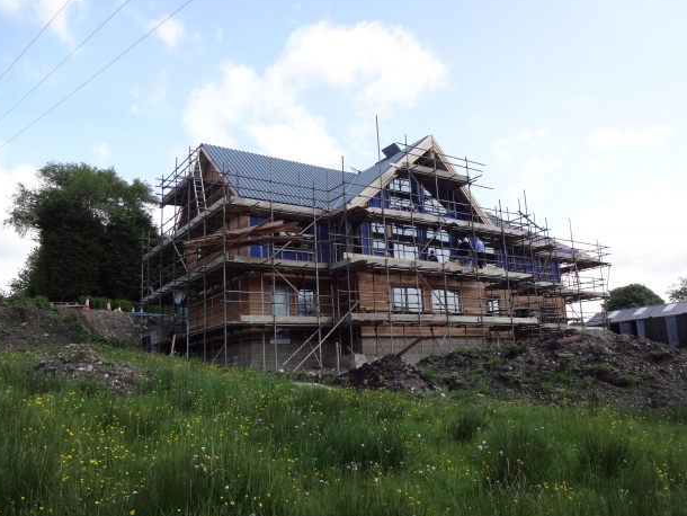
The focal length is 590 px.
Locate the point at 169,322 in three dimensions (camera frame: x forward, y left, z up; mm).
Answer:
(27695, 8107, -3027)

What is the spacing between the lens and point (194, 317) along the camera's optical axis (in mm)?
26243

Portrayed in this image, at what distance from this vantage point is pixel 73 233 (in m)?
36.7

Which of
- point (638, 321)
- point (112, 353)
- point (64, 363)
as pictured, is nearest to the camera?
point (64, 363)

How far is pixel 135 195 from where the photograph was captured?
43.6 metres

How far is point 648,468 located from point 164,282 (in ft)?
87.4

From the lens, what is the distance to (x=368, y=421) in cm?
843

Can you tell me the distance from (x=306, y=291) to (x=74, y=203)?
2184 centimetres

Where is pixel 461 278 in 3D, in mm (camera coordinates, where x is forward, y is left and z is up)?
(26918, -5426, -960)

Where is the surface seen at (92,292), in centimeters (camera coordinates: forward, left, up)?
(3650, 1530, -211)

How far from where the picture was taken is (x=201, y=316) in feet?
85.1

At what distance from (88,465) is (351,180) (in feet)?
80.6

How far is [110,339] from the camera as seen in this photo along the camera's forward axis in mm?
24944

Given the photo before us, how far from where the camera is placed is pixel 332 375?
57.6 ft

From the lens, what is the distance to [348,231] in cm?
2509

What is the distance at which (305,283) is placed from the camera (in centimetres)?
2399

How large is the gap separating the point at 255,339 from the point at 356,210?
6.51 meters

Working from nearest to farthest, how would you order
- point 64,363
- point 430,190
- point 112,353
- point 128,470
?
point 128,470 → point 64,363 → point 112,353 → point 430,190

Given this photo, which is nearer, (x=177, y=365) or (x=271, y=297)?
(x=177, y=365)

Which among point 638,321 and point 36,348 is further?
point 638,321

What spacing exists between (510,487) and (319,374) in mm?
12661

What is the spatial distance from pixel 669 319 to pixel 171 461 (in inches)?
1330

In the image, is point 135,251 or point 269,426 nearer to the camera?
point 269,426
